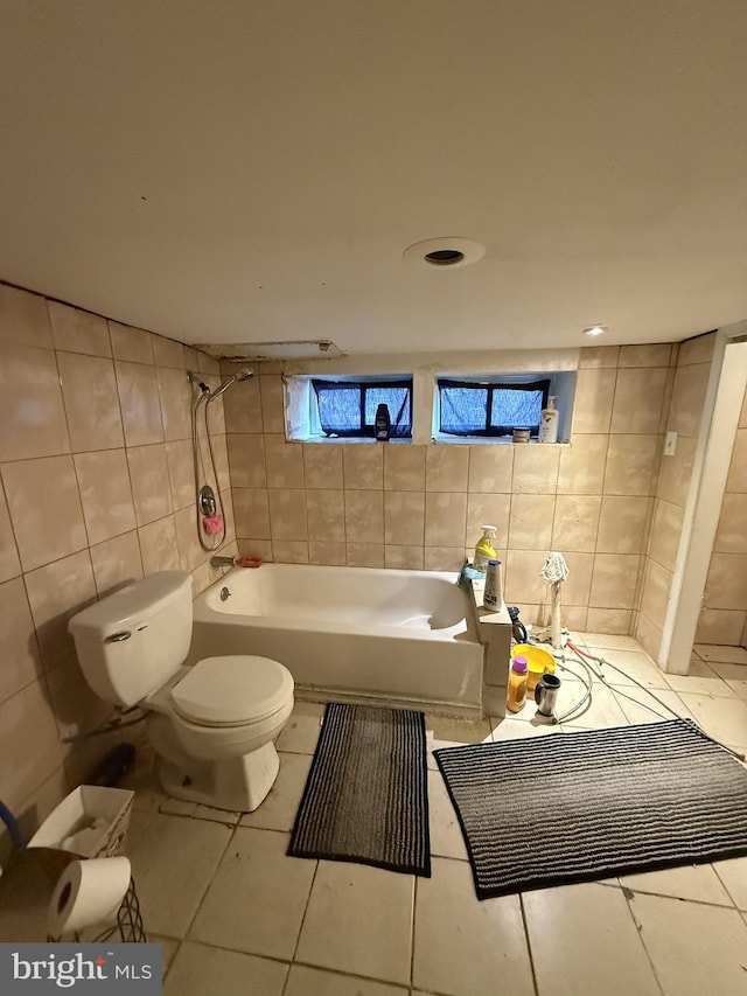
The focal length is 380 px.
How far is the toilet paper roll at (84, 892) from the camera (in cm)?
82.5
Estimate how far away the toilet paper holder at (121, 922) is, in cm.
102.4
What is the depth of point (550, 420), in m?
2.17
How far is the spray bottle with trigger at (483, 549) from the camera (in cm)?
206.4
